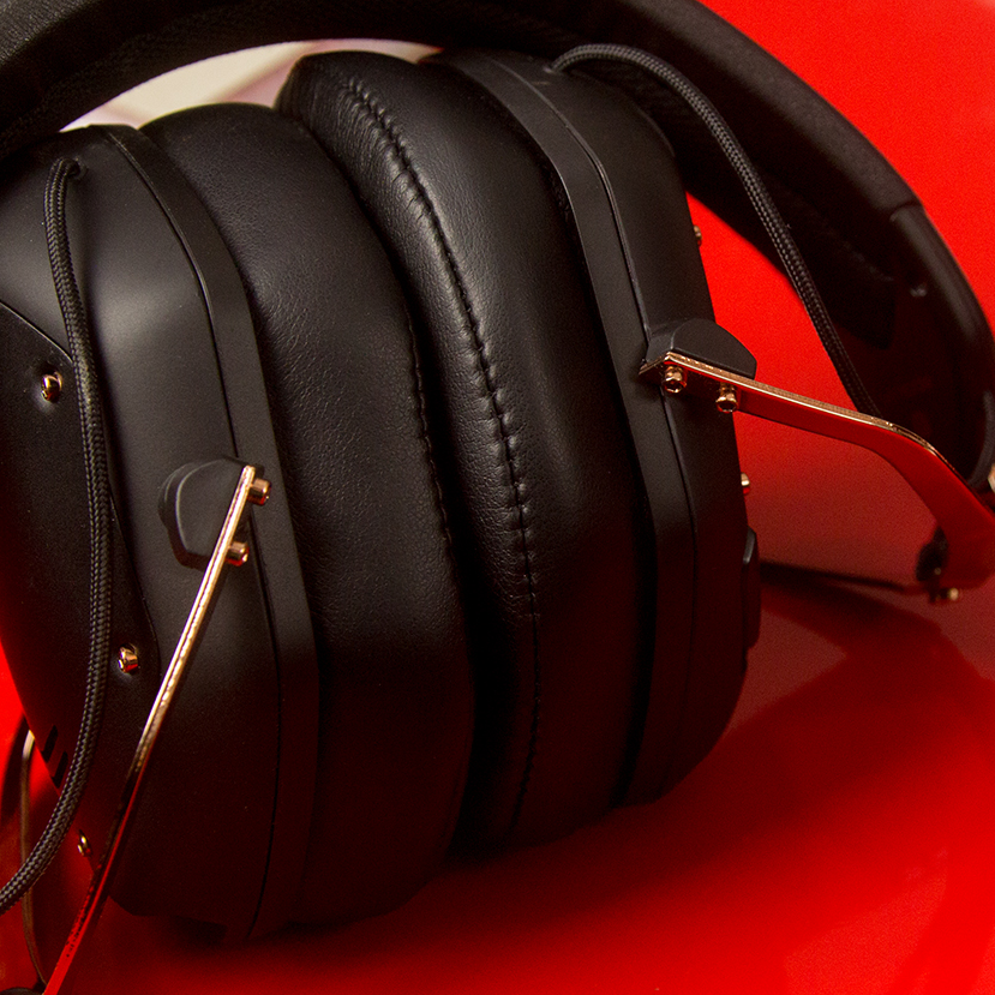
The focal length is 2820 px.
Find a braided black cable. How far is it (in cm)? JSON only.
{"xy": [99, 583], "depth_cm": 32.8}
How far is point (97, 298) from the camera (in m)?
0.33
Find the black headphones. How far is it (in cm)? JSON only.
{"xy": [339, 385], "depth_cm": 33.4}
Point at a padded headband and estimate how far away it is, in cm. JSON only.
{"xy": [210, 18], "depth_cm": 37.0}
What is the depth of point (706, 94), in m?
0.39
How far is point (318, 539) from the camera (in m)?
0.33
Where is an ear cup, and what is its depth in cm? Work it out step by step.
Pixel: (345, 503)
Opposite edges: (270, 114), (413, 887)
Apparent span = √((413 − 270)² + (887 − 114)²) = 786 px
Real span ≈ 9.4 cm
Distance from the camera = focal length × real span ÷ apparent span = 2820 × 9.4 ÷ 786 = 33.7 cm
